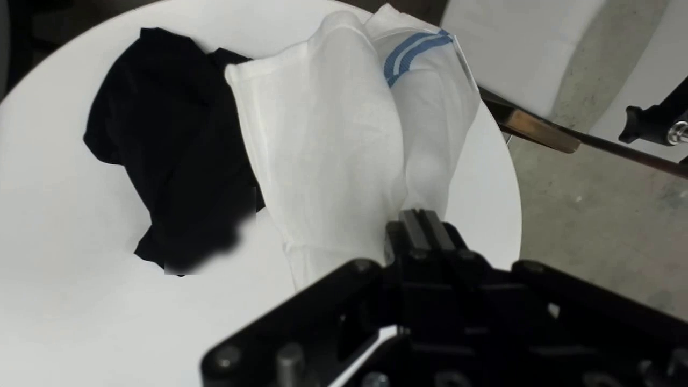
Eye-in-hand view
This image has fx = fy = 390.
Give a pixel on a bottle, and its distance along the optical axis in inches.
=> Not in view.
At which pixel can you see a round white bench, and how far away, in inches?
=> (65, 301), 22.9 in
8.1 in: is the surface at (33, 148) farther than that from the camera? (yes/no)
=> Yes.
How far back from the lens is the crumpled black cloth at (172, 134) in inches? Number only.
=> 18.7
